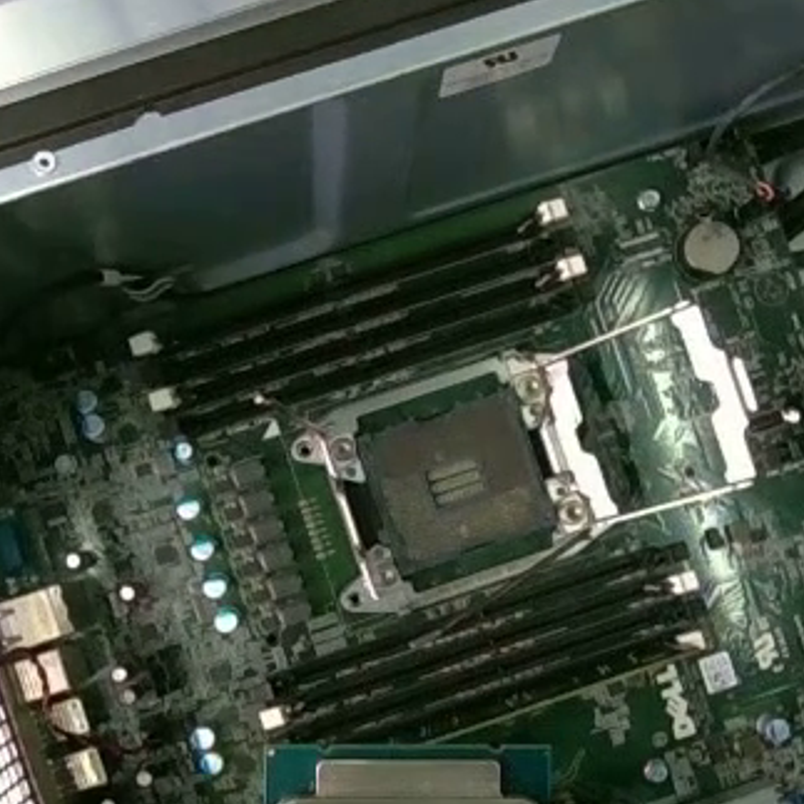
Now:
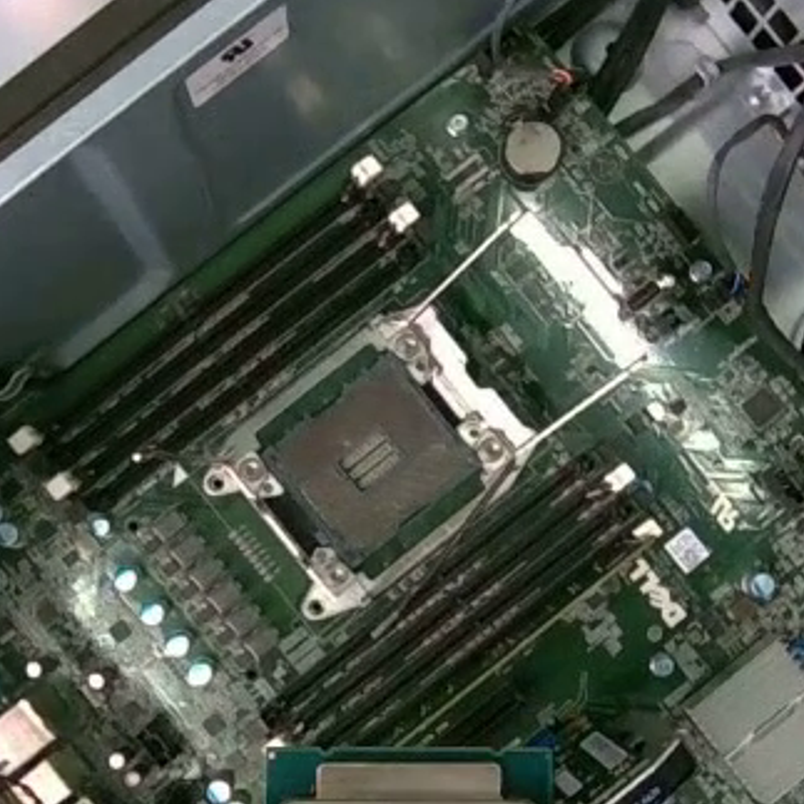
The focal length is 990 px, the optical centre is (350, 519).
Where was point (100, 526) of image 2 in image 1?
[183, 450]
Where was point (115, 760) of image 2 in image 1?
[118, 673]
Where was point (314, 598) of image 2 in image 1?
[356, 590]
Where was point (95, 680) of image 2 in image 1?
[126, 592]
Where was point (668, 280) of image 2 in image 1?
[793, 415]
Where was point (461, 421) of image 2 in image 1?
[553, 476]
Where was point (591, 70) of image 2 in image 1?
[789, 195]
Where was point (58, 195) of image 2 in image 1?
[286, 133]
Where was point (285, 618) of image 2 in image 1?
[322, 599]
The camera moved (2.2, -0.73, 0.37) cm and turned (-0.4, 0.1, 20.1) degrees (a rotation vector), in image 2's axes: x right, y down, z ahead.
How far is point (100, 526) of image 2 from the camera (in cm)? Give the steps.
In image 1: (183, 450)
Lens distortion: small
Corrected for the turn = (183, 450) rotated by (0.4, -0.1, -20.1) degrees = (166, 505)
Parallax in x = 166 - 100 = 66 px
Pixels from centre = 166 - 350 = -184 px
Depth = (focal length * move right - pixels from centre * move ahead) / parallax = (990 * 2.2 - (-184) * 0.37) / 66 = (2178 - (-68.08)) / 66 = 2246.08 / 66 = 34.0 cm
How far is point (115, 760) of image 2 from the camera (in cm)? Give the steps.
In image 1: (118, 673)
Lens distortion: small
Corrected for the turn = (118, 673) rotated by (0.4, -0.1, -20.1) degrees = (182, 737)
Parallax in x = 182 - 115 = 67 px
Pixels from centre = 182 - 350 = -168 px
Depth = (focal length * move right - pixels from centre * move ahead) / parallax = (990 * 2.2 - (-168) * 0.37) / 67 = (2178 - (-62.16)) / 67 = 2240.16 / 67 = 33.4 cm
